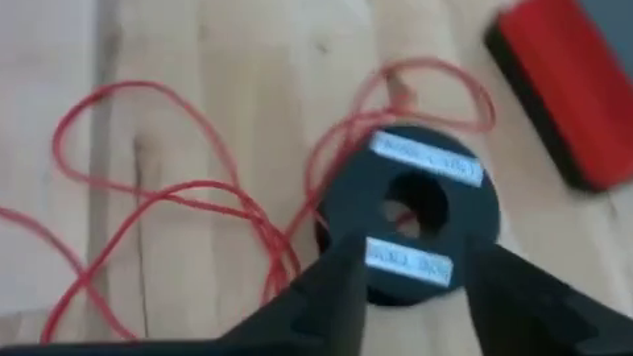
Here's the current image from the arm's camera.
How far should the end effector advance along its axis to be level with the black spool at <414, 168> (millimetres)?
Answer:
about 57 millimetres
